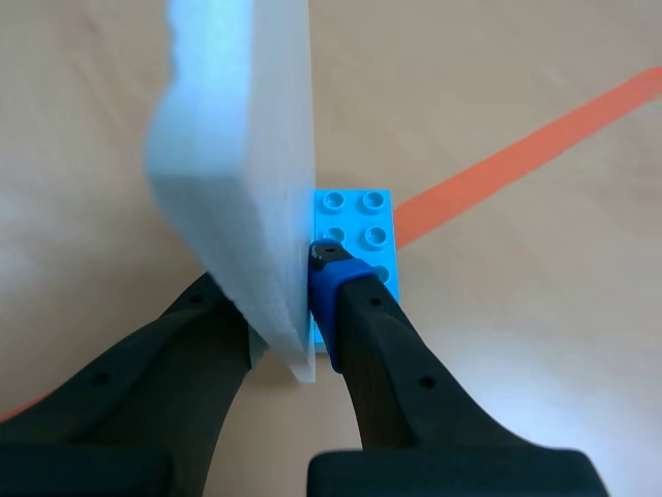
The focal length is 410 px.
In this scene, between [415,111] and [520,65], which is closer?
[415,111]

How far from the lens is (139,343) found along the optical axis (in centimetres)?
7.3

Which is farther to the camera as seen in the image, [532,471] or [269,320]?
[269,320]

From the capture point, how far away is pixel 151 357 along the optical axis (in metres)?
0.069

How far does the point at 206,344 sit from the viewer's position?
0.088m

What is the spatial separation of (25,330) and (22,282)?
0.077 ft

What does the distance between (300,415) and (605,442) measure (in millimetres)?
132

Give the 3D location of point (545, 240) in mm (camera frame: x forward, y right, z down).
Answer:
(215, 111, -3)

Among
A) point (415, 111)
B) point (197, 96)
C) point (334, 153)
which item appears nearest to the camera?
point (197, 96)

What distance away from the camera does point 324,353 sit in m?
0.178

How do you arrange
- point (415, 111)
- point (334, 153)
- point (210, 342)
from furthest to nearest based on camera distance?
point (415, 111)
point (334, 153)
point (210, 342)

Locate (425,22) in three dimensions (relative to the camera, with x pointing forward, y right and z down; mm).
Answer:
(290, 64, -162)

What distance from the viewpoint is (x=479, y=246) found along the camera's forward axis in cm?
21.0

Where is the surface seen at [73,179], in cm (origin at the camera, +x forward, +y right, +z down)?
(20.5, -13.5, -3.4)

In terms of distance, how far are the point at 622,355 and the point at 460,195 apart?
0.362 feet

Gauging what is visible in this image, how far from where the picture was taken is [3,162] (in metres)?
0.205

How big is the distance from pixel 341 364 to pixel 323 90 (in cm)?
19.1

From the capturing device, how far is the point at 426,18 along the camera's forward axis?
0.958ft

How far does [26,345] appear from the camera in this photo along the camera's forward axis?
16.7 cm

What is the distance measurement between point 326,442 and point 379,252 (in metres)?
0.080

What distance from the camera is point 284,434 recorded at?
162mm

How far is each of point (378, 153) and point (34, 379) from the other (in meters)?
0.194

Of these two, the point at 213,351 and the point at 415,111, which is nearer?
the point at 213,351
